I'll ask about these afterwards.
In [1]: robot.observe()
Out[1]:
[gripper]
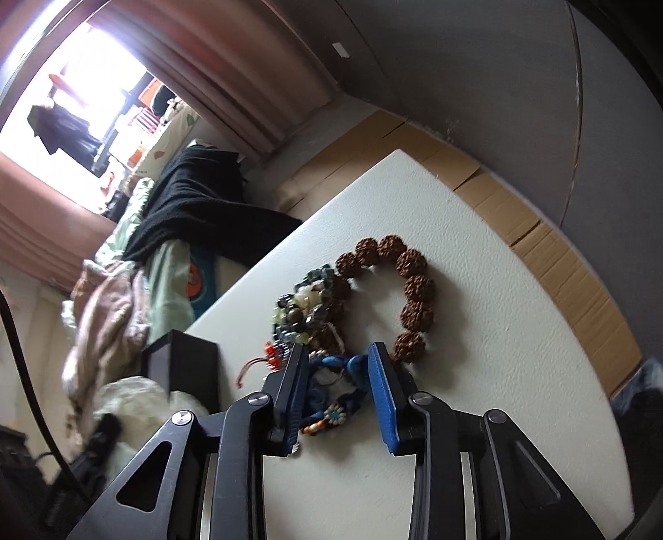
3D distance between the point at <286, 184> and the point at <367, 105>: 59 centimeters
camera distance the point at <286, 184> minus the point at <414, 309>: 101 centimeters
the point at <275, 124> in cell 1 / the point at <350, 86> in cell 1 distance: 47 centimeters
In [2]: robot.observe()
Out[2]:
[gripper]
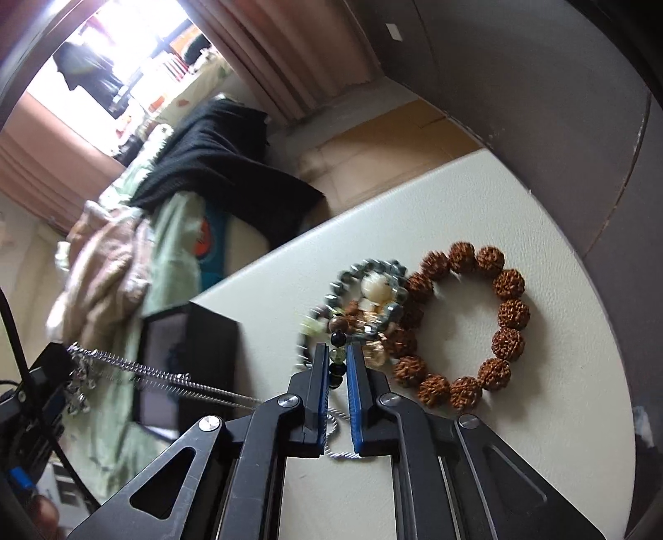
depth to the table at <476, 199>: 16 centimeters
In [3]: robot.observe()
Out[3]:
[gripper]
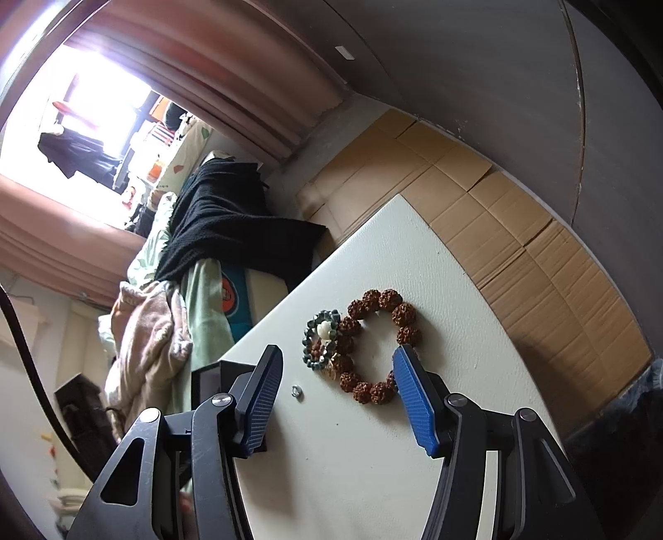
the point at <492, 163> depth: 61 centimeters
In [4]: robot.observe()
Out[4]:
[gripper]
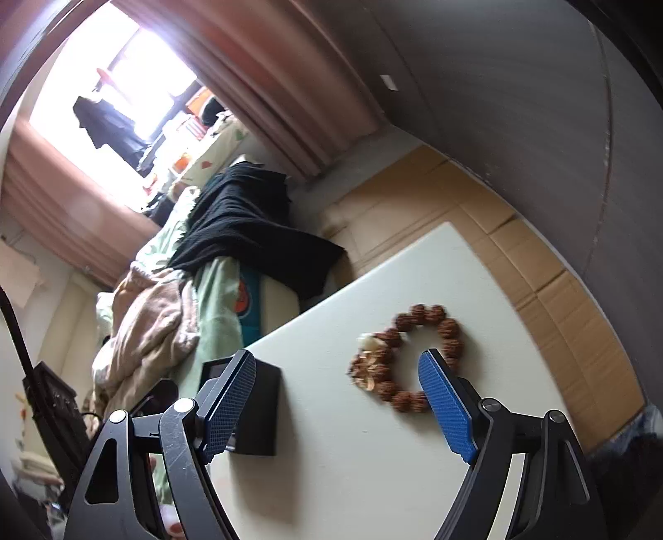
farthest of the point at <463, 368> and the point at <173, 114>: The point at <173, 114>
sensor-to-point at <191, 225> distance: 103 centimeters
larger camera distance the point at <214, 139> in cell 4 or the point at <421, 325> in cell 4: The point at <214, 139> in cell 4
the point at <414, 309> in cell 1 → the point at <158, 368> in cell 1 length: 30 centimeters
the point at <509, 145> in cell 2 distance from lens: 52 centimeters
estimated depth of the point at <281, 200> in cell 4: 111 centimeters
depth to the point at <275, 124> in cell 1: 122 centimeters
